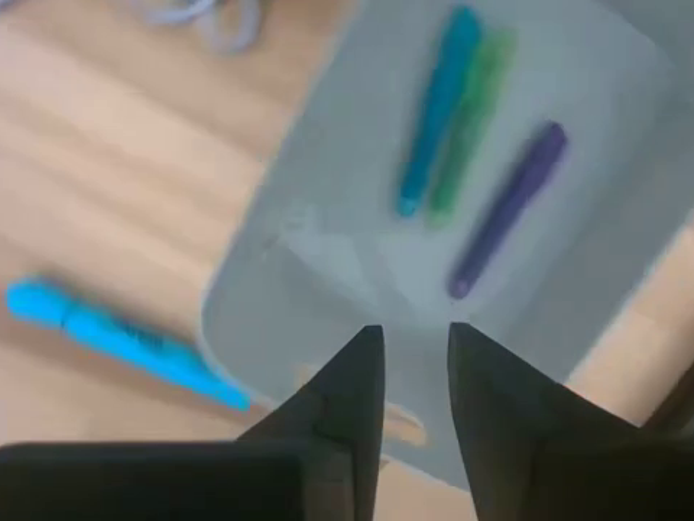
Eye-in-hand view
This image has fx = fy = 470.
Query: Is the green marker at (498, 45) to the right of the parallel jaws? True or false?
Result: True.
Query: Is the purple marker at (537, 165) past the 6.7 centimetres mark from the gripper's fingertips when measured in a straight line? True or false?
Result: True.
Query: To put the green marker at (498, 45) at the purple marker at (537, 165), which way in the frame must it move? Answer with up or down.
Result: Down.
